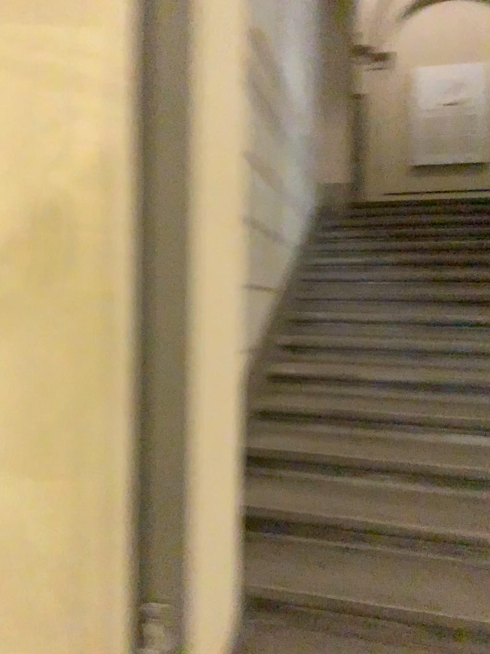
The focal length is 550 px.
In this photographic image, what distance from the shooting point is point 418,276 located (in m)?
4.03

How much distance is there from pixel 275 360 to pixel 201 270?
1.99 meters

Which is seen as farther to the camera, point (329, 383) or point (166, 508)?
point (329, 383)

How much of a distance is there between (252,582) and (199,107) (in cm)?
150

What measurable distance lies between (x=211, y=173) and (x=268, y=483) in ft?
4.83

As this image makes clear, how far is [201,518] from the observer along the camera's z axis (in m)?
1.36

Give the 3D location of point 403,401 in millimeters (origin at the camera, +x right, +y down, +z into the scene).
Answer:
(771, 372, 2682)

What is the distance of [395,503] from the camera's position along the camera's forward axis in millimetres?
2139

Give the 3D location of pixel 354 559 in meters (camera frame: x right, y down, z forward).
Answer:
(0.38, 0.83, 1.93)

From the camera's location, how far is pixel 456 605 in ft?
5.57

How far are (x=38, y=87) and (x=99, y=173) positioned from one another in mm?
136

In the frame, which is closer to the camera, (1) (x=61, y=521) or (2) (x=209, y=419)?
(1) (x=61, y=521)

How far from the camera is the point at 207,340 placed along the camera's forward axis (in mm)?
1272

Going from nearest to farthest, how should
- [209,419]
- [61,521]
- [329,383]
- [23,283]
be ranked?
[23,283], [61,521], [209,419], [329,383]

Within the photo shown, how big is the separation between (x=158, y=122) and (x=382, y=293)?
3257mm

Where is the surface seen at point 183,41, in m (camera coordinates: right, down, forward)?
(-0.09, -0.39, 0.75)

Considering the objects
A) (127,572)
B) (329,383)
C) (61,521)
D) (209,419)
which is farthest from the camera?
(329,383)

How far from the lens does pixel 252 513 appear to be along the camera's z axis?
2166mm

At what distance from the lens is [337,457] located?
238 cm

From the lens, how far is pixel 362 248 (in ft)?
15.5

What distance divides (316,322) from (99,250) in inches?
111

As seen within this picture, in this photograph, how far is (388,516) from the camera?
2.08m

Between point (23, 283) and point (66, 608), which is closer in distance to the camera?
point (23, 283)
